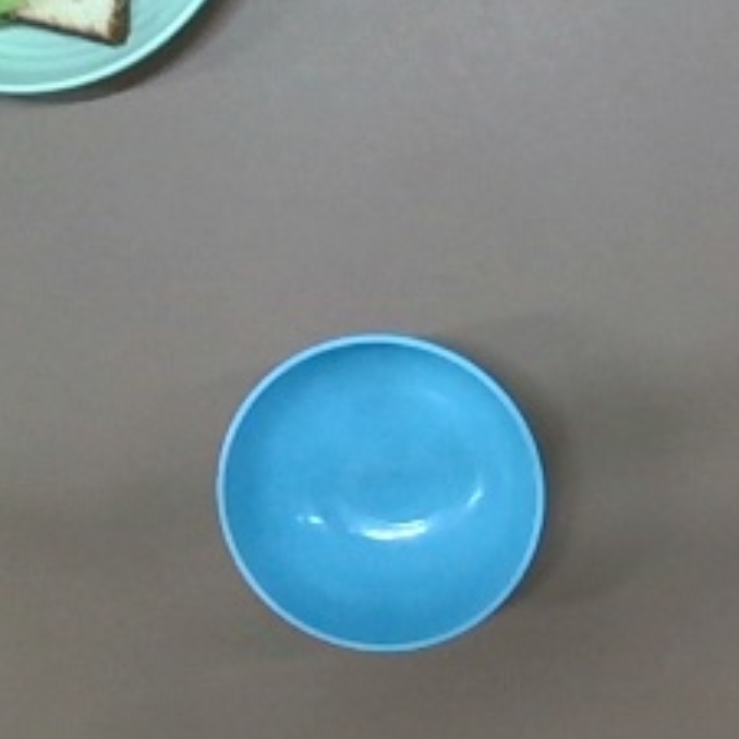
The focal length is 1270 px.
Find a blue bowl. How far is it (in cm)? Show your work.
Pixel: (384, 492)
Edges: (217, 493), (544, 493)
Apparent size = 544 − 217 = 327 px
Real size ≈ 13.6 cm
Distance from the camera = focal length × real size ÷ apparent size = 1270 × 13.6 ÷ 327 = 52.8 cm
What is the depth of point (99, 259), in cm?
55.7
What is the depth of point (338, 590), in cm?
54.9
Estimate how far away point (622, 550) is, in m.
0.583
